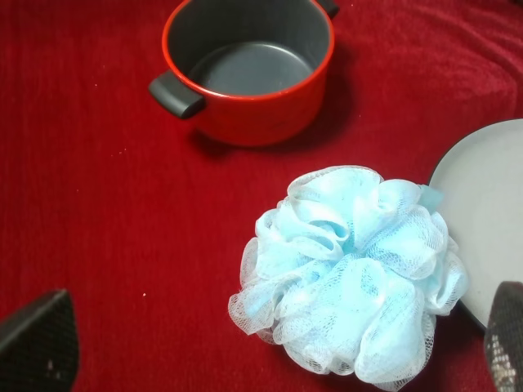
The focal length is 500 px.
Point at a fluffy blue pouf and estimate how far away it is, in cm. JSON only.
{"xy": [352, 274], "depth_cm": 28.8}
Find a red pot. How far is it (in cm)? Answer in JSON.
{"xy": [249, 70], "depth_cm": 49.8}
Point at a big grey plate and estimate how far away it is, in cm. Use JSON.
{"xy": [490, 204], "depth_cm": 41.0}
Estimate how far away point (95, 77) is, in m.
0.500
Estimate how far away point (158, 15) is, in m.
0.547
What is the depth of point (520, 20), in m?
0.534
